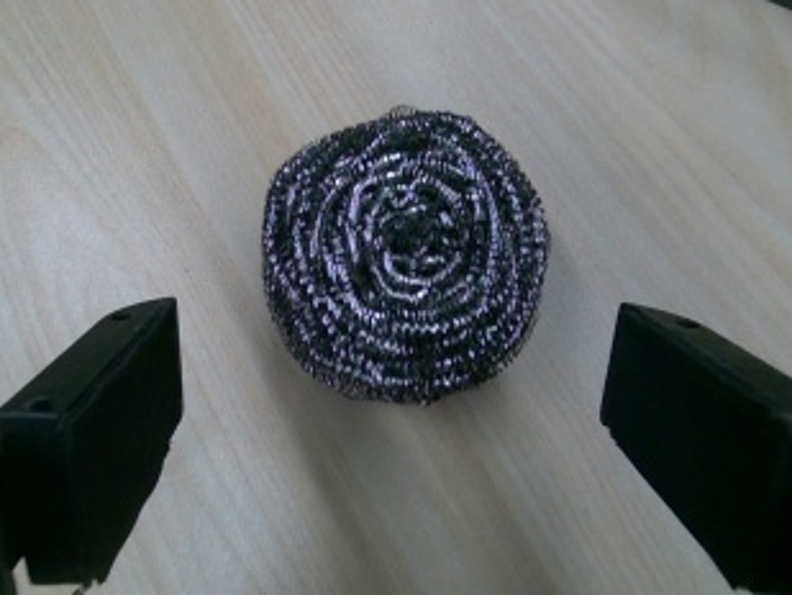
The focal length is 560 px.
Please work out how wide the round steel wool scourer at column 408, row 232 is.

6 cm

